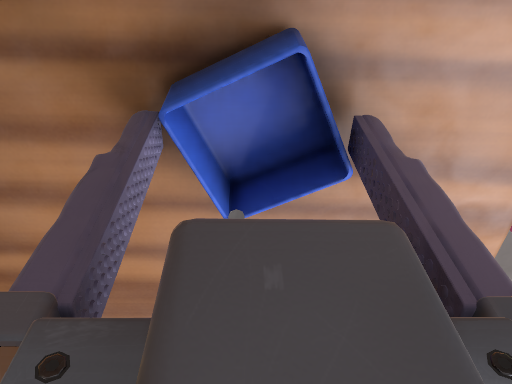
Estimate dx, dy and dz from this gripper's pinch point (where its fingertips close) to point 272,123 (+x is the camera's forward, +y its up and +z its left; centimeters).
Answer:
(1.0, 0.5, -0.7)

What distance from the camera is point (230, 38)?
6.19 inches

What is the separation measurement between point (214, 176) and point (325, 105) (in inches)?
2.39

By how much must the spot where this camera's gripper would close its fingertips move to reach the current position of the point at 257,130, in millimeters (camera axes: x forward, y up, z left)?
(11, 2, 0)

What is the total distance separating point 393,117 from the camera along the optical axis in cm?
17.9

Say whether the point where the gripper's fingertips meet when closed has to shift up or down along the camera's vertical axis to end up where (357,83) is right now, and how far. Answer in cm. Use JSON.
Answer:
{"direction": "up", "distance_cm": 2.1}

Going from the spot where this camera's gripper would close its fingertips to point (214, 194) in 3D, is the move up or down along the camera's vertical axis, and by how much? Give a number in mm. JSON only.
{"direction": "down", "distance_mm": 27}

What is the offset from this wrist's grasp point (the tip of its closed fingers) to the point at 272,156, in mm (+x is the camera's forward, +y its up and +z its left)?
(19, -9, -8)

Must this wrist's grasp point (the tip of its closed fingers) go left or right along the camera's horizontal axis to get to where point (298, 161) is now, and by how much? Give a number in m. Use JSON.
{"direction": "right", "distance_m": 0.020}

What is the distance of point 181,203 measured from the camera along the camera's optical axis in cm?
20.4

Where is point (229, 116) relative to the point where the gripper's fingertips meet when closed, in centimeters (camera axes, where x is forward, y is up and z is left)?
(0.7, 0.8, 1.2)

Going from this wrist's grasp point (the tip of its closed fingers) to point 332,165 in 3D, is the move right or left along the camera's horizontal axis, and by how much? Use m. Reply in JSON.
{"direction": "right", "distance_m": 0.034}

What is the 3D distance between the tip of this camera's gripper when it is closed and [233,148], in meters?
0.021

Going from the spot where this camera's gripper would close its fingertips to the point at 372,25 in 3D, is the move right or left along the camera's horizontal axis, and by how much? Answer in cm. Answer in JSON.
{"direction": "right", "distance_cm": 4.7}

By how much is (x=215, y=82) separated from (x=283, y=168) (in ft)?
0.204

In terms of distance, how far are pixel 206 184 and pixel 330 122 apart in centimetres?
5.6

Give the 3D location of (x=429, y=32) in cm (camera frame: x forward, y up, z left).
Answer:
(15.8, 6.5, -7.1)

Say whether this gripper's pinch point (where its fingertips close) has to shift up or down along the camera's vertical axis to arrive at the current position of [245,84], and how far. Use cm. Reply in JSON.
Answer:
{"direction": "up", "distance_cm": 2.0}

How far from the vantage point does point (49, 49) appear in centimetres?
15.8

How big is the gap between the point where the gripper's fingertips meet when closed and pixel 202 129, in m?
0.027
